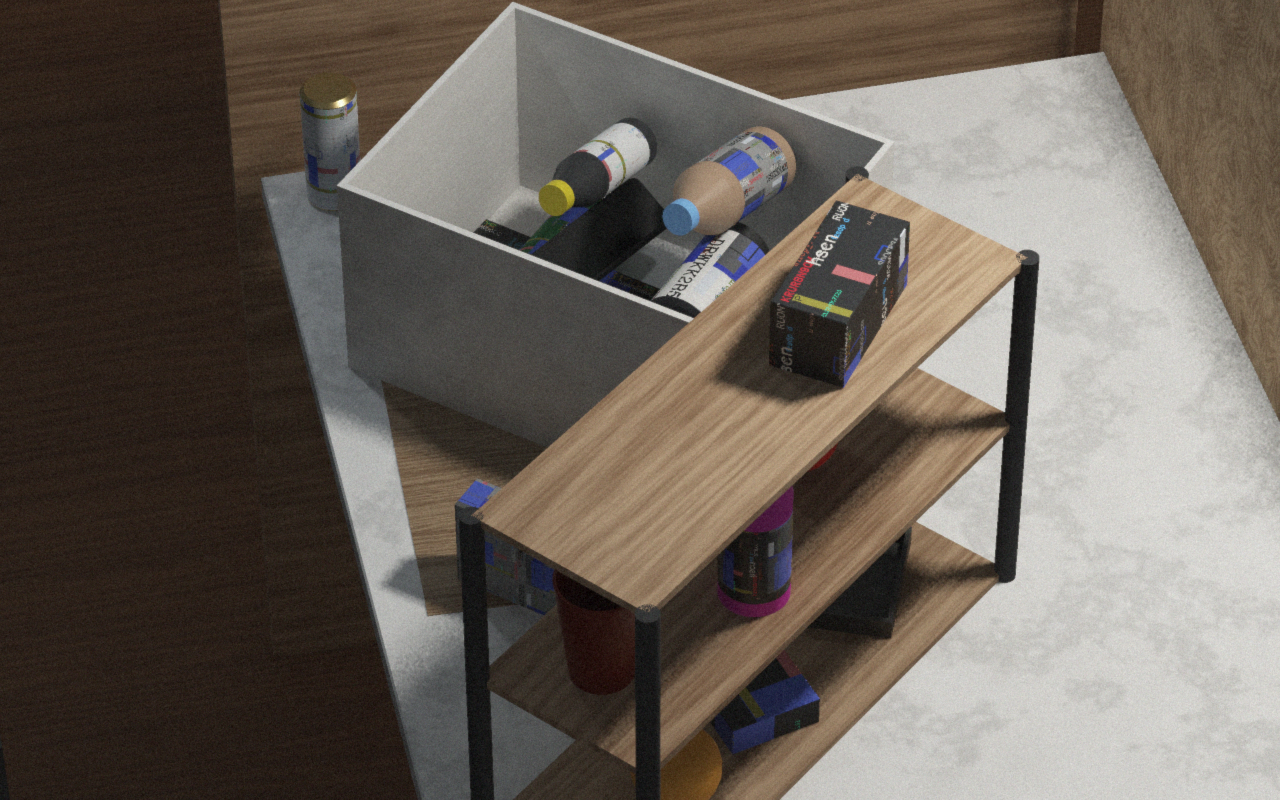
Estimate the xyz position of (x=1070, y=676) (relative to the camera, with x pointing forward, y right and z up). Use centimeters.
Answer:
(398.3, 36.9, -23.7)

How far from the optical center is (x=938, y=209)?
4.424m

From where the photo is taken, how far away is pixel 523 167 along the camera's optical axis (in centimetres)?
442.6

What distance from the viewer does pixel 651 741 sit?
11.833 feet

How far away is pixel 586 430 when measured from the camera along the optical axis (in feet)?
12.030

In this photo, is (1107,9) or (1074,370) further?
(1107,9)

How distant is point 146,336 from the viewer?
5.509 m

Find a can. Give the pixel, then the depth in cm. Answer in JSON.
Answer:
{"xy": [328, 135], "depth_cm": 435.4}

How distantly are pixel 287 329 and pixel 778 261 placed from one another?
1.095m

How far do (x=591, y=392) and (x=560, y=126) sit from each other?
359 millimetres

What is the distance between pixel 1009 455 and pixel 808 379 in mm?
314

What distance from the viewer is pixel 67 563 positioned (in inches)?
206.15

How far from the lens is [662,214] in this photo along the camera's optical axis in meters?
4.219

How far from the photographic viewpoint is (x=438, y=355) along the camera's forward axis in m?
4.187

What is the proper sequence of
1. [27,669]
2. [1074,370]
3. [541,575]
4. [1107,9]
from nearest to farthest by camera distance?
[541,575] → [1074,370] → [1107,9] → [27,669]

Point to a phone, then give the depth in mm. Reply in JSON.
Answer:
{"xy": [607, 232], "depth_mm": 4235}

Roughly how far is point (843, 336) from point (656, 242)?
0.743m

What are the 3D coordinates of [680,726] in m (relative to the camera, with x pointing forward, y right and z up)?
(3.684, 0.032, -0.259)

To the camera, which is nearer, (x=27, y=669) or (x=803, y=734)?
(x=803, y=734)
